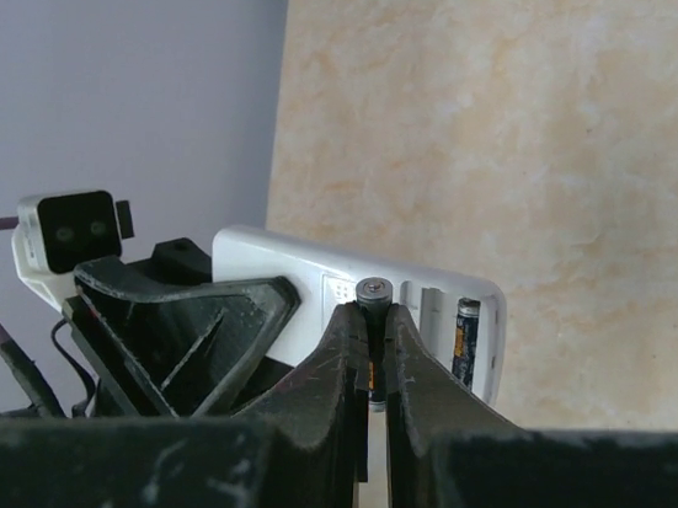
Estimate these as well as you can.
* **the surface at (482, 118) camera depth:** 48 cm
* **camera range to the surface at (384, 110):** 59 cm
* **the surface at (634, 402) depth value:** 36 cm
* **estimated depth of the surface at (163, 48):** 71 cm
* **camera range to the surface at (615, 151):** 39 cm
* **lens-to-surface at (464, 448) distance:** 3 cm
